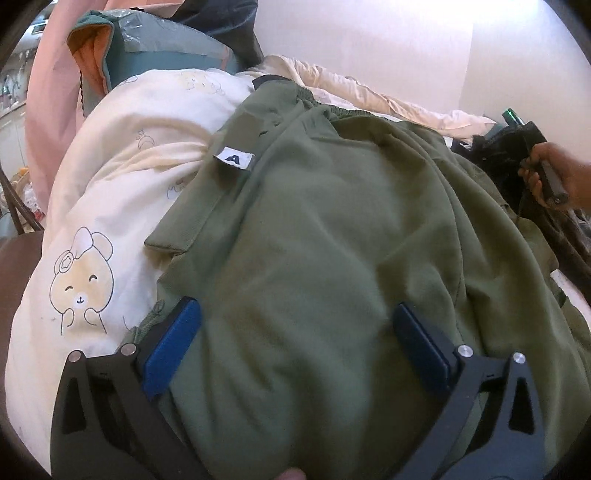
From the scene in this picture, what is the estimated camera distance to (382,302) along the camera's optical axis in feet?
0.359

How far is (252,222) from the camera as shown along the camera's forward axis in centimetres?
13.4

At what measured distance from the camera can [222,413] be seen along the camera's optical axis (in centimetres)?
7.2

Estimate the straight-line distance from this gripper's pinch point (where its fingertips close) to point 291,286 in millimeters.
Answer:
26

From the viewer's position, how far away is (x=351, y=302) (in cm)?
10.7

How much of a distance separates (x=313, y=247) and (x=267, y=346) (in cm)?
5.7

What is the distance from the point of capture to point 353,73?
41.69 inches

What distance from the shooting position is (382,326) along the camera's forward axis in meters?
0.102

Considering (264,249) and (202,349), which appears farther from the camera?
(264,249)

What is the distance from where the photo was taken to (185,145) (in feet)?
0.507

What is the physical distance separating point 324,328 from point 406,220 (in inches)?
3.76

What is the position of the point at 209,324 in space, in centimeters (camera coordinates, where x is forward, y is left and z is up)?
(10.0, 4.3, -4.3)

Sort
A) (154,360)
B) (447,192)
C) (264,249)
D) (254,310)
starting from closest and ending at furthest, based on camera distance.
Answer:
(154,360) → (254,310) → (264,249) → (447,192)

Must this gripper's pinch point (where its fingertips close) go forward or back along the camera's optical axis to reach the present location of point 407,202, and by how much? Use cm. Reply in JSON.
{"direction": "forward", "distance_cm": 2.7}

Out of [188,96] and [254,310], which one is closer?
[254,310]

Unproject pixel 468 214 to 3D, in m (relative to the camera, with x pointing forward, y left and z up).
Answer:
(0.167, -0.160, 0.021)

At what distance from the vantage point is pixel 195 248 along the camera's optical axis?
0.112 metres

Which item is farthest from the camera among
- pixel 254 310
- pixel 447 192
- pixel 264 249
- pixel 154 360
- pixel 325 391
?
pixel 447 192

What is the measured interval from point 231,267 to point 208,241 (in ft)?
0.062

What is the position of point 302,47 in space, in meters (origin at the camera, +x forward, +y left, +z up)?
(0.944, -0.034, 1.067)

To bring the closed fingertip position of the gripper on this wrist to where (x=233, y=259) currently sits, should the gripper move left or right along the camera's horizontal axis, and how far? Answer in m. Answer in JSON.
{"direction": "left", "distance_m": 0.035}

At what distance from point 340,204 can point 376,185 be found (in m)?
0.045

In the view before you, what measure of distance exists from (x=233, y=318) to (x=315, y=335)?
0.128ft

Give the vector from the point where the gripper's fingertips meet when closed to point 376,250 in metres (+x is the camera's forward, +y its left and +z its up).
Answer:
(0.001, -0.048, 0.027)

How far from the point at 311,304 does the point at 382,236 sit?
0.067 meters

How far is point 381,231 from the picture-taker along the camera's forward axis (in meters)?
0.139
